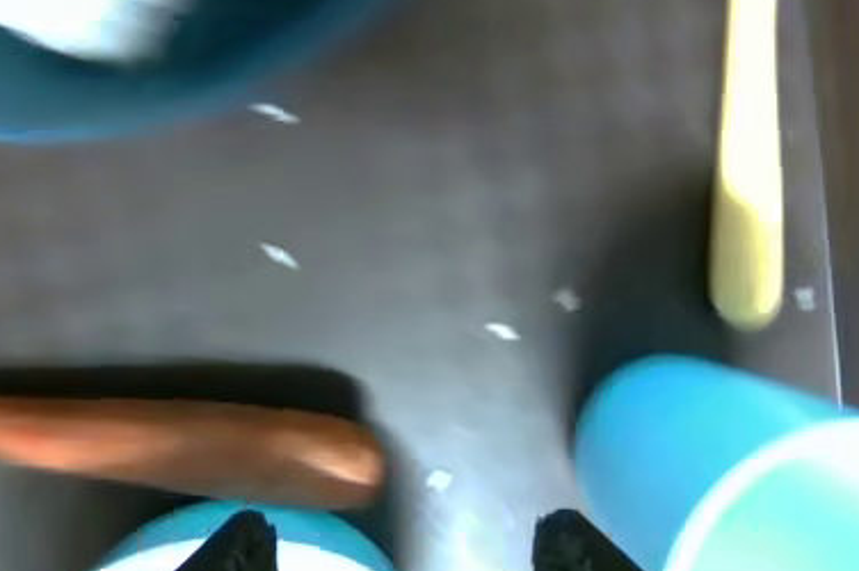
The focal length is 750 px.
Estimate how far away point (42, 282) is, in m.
0.204
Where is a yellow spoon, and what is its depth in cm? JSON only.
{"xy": [745, 263], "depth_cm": 22.0}
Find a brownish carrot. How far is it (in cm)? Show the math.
Location: (213, 448)
Edge pixels: (135, 483), (143, 401)
Span in the image = √((143 - 135)² + (483 - 401)²) = 82 px
Actual span ≈ 2.2 cm
Depth = focal length × actual span / span in the image = 750 × 2.2 / 82 = 20.1 cm
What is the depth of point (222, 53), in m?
0.171
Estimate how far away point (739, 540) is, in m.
0.208
